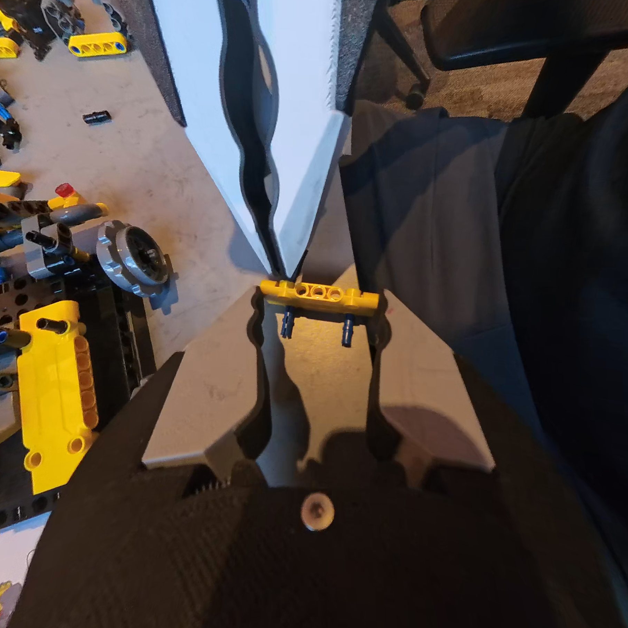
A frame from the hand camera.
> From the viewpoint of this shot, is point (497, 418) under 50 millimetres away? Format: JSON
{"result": false}
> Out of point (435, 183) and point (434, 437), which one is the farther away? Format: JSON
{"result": "point (435, 183)"}
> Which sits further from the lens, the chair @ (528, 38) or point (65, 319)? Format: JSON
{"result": "chair @ (528, 38)"}
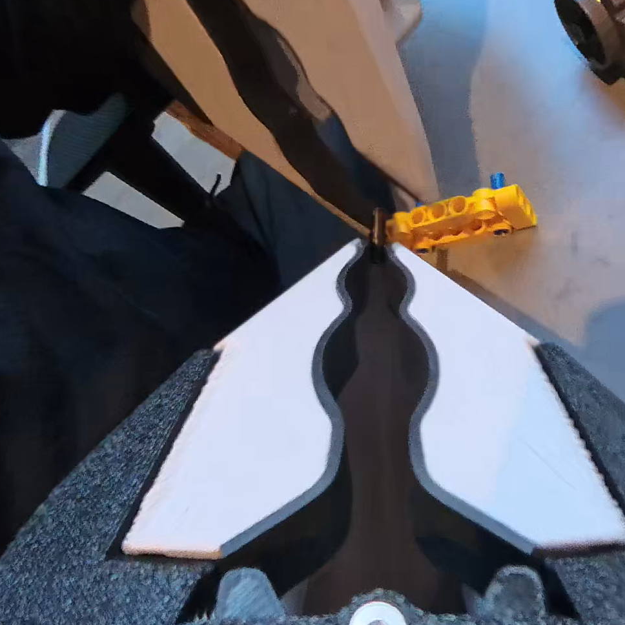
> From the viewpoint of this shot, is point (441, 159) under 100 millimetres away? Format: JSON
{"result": false}
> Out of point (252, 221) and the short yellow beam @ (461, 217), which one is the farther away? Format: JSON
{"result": "point (252, 221)"}
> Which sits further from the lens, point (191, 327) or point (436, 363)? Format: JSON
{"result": "point (191, 327)"}
